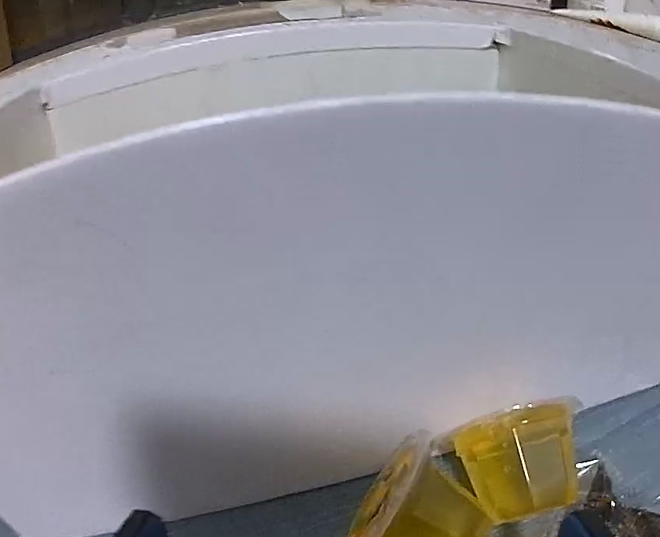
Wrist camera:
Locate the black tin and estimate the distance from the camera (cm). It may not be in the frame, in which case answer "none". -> none
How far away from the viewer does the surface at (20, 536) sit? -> 12.5 centimetres.
